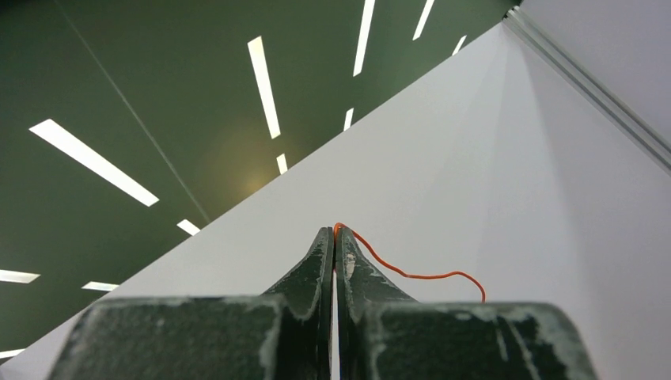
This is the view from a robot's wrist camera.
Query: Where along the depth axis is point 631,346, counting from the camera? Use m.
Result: 0.598 m
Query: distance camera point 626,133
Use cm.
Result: 72.8 cm
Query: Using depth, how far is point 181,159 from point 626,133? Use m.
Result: 2.060 m
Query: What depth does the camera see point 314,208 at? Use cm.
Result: 62.6 cm
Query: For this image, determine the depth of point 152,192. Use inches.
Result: 84.2 in
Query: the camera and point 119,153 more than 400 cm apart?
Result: Nope
